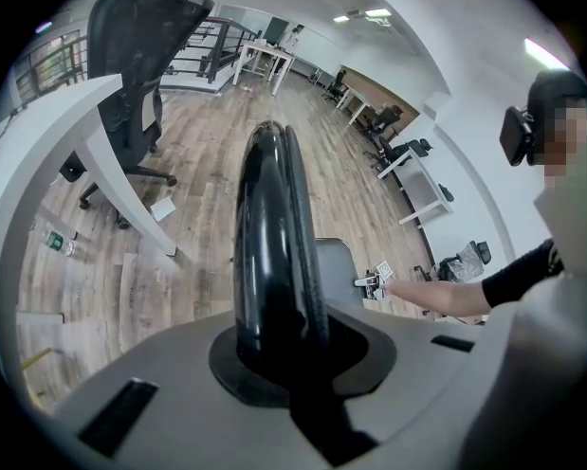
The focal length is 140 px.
Prompt: Depth-wise, how much farther is pixel (370,121) than pixel (385,144)?
Response: Approximately 0.67 meters

Prompt: How far is pixel (369,256) from me, looking through this camera?
Response: Approximately 1.27 meters

Prompt: Which is the far one, pixel (356,145) or pixel (194,155)?
Response: Pixel (356,145)

